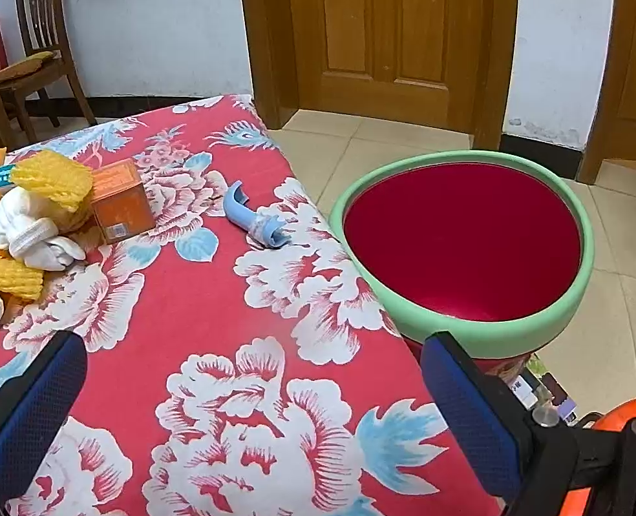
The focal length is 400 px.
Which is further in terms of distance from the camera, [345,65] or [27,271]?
[345,65]

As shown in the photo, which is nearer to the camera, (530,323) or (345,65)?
(530,323)

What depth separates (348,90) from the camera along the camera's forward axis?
1591mm

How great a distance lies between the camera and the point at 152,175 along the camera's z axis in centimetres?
36.2

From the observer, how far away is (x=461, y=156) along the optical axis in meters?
0.414

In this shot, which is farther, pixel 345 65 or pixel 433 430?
pixel 345 65

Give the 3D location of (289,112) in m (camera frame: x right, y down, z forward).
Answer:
(-0.115, -0.630, 1.640)

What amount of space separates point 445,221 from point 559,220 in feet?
0.483

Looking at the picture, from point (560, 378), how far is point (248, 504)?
86.9cm

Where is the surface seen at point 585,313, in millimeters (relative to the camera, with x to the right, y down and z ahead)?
(727, 165, 887)

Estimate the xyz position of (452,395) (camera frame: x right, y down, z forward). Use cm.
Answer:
(3.6, 3.6, 9.7)

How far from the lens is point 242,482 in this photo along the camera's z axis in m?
0.167

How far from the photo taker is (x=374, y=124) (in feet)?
5.238

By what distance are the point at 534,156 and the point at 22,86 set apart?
6.941ft

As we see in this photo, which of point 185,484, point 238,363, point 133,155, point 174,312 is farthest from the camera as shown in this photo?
point 133,155

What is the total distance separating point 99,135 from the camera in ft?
1.438

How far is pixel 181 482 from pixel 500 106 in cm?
143.1

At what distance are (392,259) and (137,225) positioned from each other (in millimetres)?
307

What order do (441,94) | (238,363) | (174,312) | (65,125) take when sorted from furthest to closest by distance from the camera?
(65,125) > (441,94) > (174,312) > (238,363)

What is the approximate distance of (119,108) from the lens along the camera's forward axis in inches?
69.02

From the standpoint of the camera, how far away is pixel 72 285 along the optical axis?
25.3 centimetres

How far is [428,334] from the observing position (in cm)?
25.9

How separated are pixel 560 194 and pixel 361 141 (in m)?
1.227
